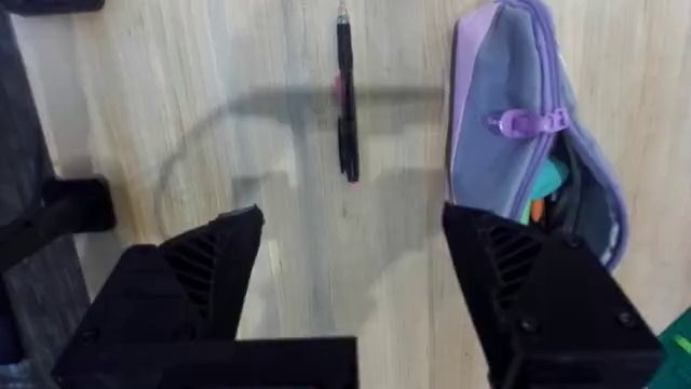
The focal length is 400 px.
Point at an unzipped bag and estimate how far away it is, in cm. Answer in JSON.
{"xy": [507, 130], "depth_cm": 26.6}
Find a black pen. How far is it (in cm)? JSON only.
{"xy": [346, 103], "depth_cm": 32.6}
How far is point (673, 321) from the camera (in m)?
0.413
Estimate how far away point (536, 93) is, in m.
0.253
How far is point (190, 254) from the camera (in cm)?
15.1
